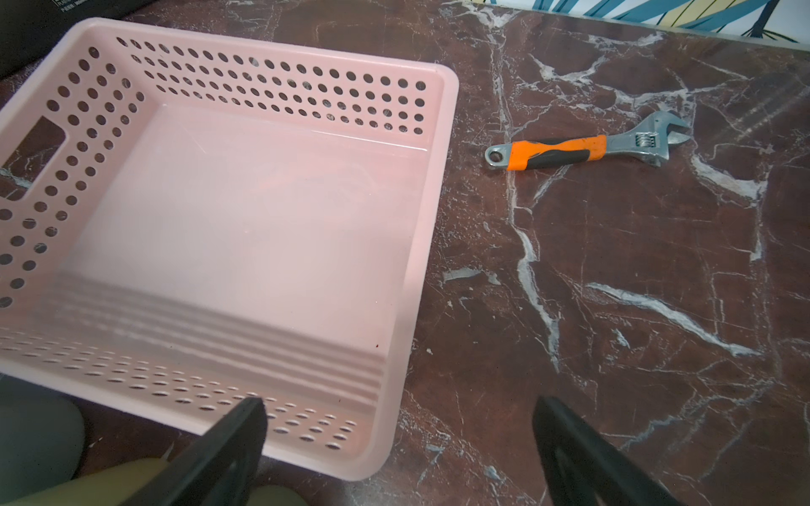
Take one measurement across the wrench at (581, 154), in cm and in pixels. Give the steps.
Physical size ≈ 17.7 cm
Opposite edges: (508, 170), (683, 133)
Size in pixels = √((683 − 508)² + (170 − 133)²) = 179 px
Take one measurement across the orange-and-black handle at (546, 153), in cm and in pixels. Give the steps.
Physical size ≈ 11.4 cm
Opposite edges: (485, 158), (606, 149)
Size in pixels = √((606 − 485)² + (158 − 149)²) = 121 px
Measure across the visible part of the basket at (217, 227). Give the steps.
Physical size ≈ 26.6 cm
Opposite edges: (171, 425), (240, 38)
Size in pixels = √((240 − 171)² + (425 − 38)²) = 393 px
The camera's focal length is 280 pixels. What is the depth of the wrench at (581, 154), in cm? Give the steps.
Distance from the camera = focal length × physical size / size in pixels = 280 × 17.7 / 179 = 27.7 cm
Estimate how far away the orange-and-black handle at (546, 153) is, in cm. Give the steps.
Distance from the camera = focal length × physical size / size in pixels = 280 × 11.4 / 121 = 26.4 cm
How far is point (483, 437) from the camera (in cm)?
20.9
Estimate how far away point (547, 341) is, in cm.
23.0
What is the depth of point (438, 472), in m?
0.202
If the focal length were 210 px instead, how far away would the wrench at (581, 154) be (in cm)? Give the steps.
Distance from the camera = focal length × physical size / size in pixels = 210 × 17.7 / 179 = 20.8 cm
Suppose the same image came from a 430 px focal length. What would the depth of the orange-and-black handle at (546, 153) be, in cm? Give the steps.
Distance from the camera = focal length × physical size / size in pixels = 430 × 11.4 / 121 = 40.5 cm
